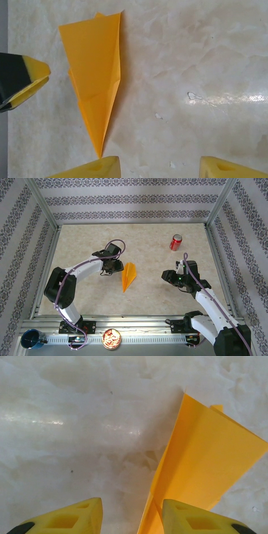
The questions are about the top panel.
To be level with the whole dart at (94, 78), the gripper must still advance 7.9 inches.
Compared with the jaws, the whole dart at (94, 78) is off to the left.
